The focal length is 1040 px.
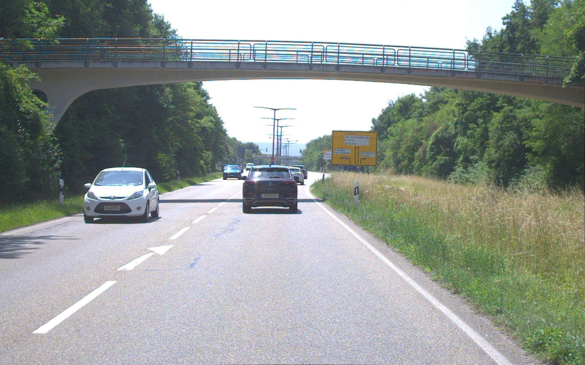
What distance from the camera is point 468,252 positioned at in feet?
54.9

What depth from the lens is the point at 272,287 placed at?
13.0m

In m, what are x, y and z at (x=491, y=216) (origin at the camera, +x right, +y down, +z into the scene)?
(3.73, 0.70, 19.38)

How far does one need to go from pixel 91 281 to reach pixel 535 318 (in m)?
6.21

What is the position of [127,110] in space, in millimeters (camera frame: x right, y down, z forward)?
(-10816, -4534, 69314)

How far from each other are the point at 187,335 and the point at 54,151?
33.2 meters

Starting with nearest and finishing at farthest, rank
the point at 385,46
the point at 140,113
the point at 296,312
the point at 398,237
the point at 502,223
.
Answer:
the point at 296,312, the point at 502,223, the point at 398,237, the point at 385,46, the point at 140,113

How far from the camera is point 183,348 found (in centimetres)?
875

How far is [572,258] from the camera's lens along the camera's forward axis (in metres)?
14.6

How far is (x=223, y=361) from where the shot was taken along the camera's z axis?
8156mm

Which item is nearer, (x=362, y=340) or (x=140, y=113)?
(x=362, y=340)

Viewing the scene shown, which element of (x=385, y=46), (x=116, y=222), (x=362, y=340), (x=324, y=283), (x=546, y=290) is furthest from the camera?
(x=385, y=46)

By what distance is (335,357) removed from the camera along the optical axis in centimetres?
840

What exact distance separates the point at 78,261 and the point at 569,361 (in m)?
10.2

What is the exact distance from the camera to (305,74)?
157ft

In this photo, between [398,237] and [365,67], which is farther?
[365,67]

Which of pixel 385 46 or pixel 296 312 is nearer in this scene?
pixel 296 312

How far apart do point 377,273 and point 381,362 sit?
634cm

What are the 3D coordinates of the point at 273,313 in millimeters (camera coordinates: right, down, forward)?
(-174, 1384, 10818)

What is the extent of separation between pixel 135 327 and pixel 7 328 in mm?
1178

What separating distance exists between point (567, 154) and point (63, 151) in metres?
32.4

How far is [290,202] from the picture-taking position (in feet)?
106

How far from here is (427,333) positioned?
9.45 metres
